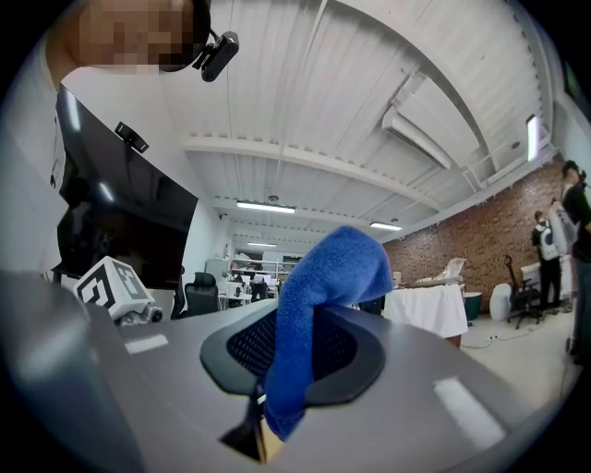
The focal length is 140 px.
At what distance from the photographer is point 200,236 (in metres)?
2.547

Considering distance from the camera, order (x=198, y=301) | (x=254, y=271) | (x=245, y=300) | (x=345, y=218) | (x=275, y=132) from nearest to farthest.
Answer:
(x=198, y=301) < (x=275, y=132) < (x=245, y=300) < (x=345, y=218) < (x=254, y=271)

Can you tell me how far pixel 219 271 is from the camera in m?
2.780

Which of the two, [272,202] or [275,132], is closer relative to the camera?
[275,132]

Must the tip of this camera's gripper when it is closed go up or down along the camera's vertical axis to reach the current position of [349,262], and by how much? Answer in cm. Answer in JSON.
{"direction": "up", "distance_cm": 3.3}

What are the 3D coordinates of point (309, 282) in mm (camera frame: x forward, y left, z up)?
(83, -8, -30)

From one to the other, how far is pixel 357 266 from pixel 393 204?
374.6cm

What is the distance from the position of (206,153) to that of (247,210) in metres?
1.857

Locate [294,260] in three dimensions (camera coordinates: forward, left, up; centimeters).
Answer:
(451.5, 8.2, -87.1)

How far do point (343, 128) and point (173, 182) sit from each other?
1.871 m

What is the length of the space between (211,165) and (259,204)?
1113 millimetres

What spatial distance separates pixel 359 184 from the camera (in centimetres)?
243.6

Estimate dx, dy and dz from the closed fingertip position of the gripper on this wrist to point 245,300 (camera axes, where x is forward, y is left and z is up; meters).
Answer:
(2.401, 1.009, -1.275)

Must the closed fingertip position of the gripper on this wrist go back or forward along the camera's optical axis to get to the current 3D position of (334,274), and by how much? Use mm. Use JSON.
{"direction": "back", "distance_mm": 19}

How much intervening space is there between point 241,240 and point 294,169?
2978 mm

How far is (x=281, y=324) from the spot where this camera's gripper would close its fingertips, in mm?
29

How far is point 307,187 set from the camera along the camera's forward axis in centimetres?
266.3

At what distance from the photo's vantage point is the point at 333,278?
86mm

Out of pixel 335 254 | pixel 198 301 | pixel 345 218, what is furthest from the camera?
pixel 345 218

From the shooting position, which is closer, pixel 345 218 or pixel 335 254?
pixel 335 254

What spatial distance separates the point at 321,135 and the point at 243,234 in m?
3.590

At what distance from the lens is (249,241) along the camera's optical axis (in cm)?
430.2

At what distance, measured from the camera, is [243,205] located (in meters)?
2.528

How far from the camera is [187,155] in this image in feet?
5.459

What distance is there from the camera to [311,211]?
11.475 ft

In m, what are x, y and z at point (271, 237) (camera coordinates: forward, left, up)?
(4.420, 0.792, -0.139)
